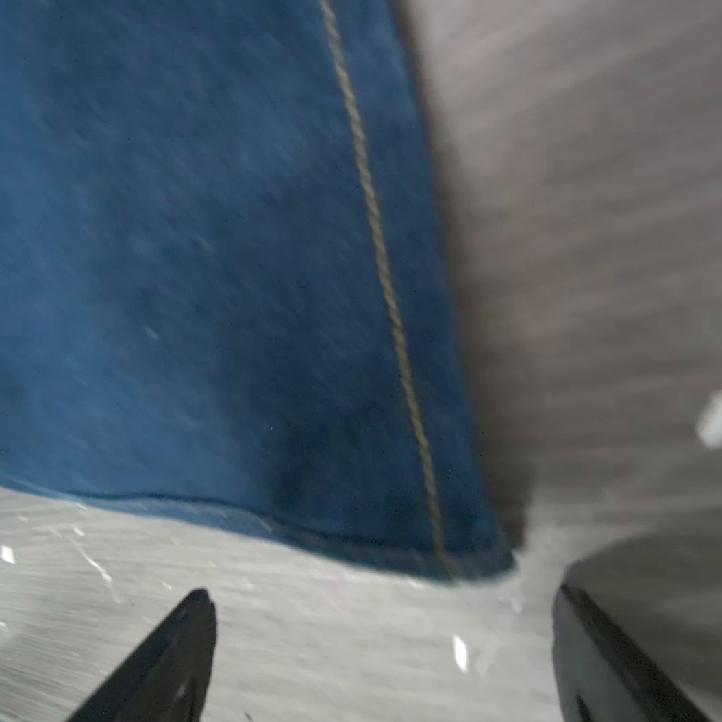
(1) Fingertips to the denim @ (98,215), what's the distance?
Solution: 3.8 inches.
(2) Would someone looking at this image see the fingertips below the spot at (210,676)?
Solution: No.
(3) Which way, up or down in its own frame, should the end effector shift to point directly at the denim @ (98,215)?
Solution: Up.
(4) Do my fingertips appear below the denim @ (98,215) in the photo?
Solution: Yes.
